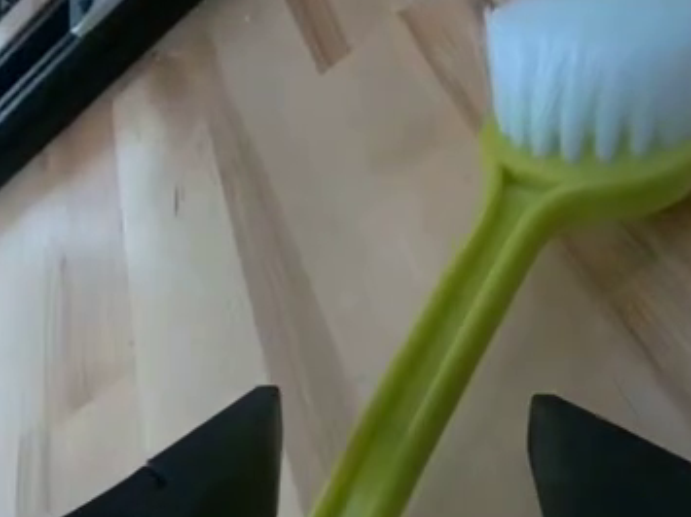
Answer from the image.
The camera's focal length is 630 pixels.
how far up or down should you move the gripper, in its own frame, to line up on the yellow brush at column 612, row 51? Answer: up by 60 millimeters
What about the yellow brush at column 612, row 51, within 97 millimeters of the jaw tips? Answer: yes
